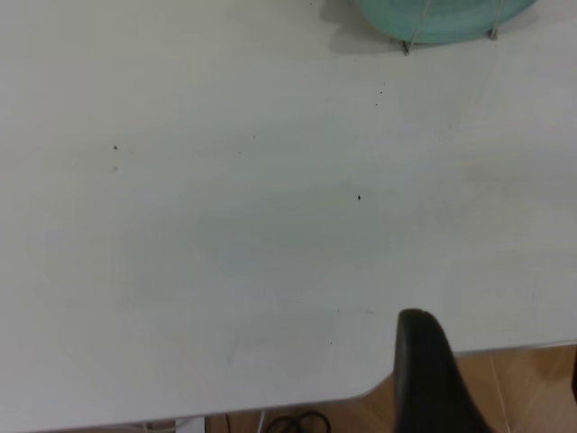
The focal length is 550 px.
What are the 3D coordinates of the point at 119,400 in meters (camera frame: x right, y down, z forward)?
(-0.127, 0.129, 0.402)

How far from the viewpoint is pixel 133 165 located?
1.563 ft

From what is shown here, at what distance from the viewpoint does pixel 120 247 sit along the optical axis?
1.470ft

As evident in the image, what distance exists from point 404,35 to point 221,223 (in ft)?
0.781

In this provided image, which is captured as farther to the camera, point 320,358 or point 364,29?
point 364,29

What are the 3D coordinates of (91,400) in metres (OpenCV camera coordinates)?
(-0.147, 0.129, 0.404)

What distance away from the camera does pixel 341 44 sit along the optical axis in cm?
52.0

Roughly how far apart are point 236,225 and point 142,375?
13.4 cm

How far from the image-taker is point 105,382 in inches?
16.06

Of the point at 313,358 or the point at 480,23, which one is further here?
the point at 480,23

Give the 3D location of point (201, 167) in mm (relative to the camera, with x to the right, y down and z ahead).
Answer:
(-80, -48, 474)

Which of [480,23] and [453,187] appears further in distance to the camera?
[480,23]

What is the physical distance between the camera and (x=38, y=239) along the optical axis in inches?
17.84

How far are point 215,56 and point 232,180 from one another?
13.2cm

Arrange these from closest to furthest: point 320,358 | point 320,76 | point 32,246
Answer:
1. point 320,358
2. point 32,246
3. point 320,76

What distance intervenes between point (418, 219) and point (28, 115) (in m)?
0.355

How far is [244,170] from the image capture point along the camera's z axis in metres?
0.471

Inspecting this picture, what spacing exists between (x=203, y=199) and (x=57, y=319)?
0.145 m

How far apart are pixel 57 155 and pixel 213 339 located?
0.216m

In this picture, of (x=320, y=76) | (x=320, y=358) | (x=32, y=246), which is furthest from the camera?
(x=320, y=76)

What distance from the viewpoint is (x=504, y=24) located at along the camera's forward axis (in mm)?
525

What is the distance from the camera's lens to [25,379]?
0.411 metres

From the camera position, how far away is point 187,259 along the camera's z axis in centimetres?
44.2
